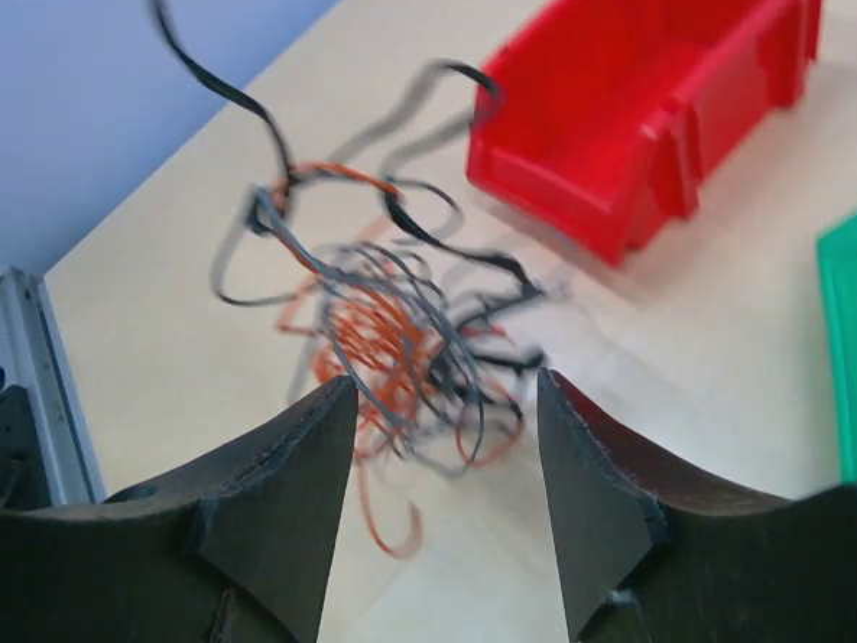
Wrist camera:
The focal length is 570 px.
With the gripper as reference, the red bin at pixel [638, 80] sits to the right.
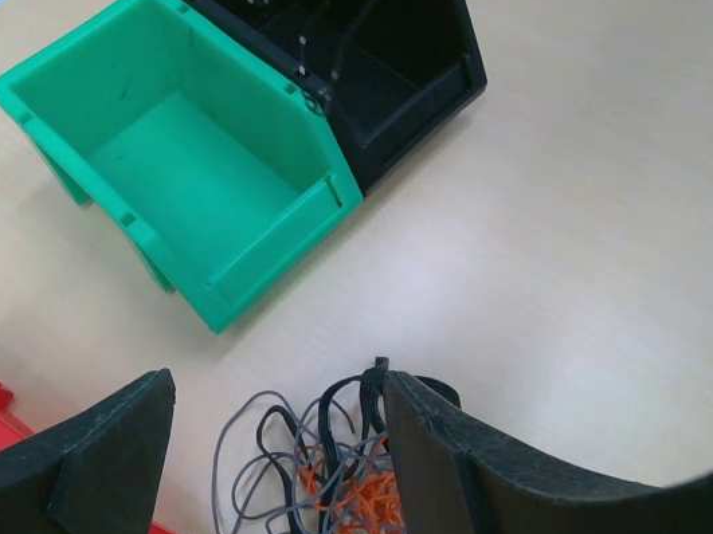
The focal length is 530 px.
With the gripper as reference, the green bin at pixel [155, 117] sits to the left.
